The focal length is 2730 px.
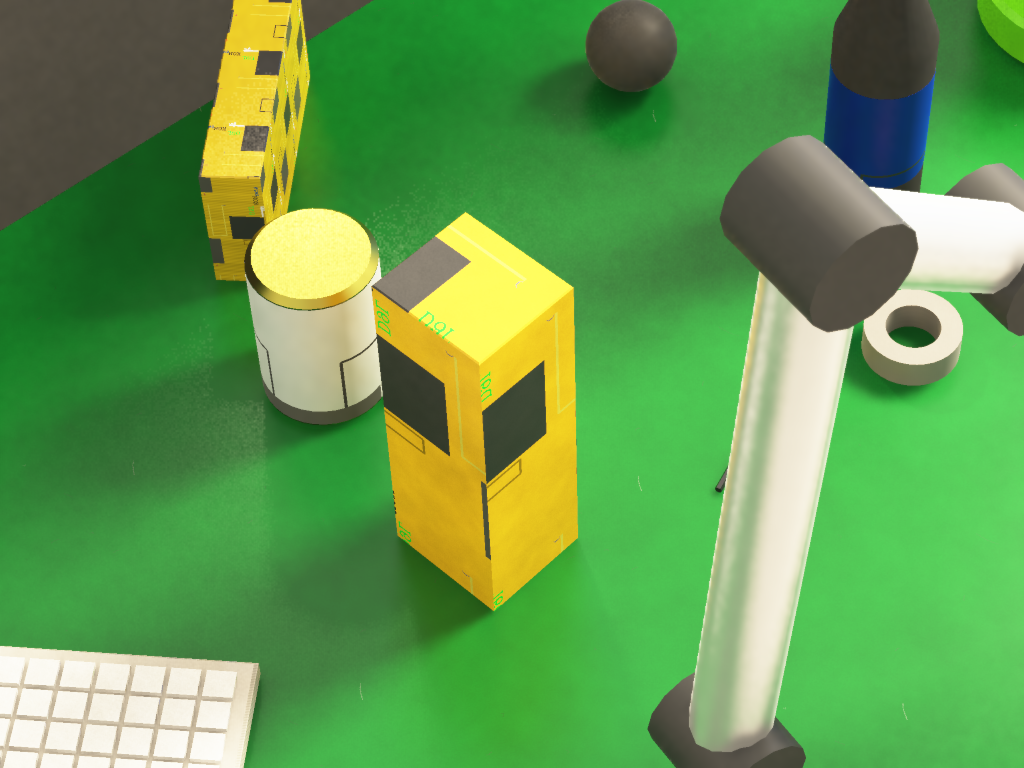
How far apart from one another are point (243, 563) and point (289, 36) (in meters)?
0.340

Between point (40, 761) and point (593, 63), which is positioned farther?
point (593, 63)

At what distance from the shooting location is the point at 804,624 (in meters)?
1.466

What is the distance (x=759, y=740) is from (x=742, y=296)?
404mm

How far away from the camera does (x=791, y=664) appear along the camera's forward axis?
145.1 cm

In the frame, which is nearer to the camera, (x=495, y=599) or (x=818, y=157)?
(x=818, y=157)

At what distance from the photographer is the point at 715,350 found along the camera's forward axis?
1587mm

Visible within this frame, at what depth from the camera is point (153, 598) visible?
1.489 m

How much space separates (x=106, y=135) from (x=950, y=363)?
2.404 ft

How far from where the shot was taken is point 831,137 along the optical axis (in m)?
1.600

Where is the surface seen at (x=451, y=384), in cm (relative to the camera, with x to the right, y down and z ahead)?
(-3.0, 0.0, 134.7)

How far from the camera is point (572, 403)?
1.410 metres

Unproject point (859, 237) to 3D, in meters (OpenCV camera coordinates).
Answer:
(0.128, -0.054, 1.008)

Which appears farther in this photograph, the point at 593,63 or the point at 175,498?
the point at 593,63

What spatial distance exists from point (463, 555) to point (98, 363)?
27.4cm

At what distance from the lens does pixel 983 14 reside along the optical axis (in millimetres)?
1739

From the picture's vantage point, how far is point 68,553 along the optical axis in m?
1.510
